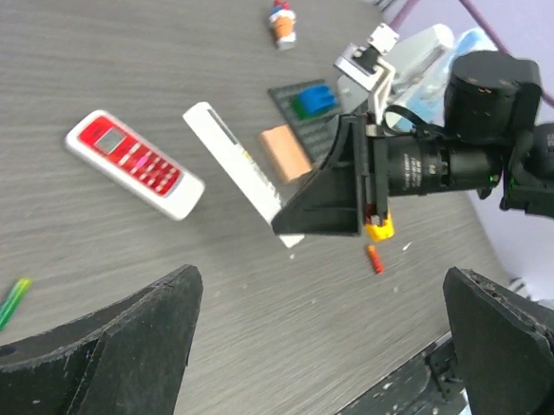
depth from camera for the green battery seen at (19, 290)
(Unit: centimeters)
=> 32.4
how far left or right do the fingers have to go to be in line with the green battery seen at (19, 290)
(Unit: centimeters) Positive means right.
=> -25.0
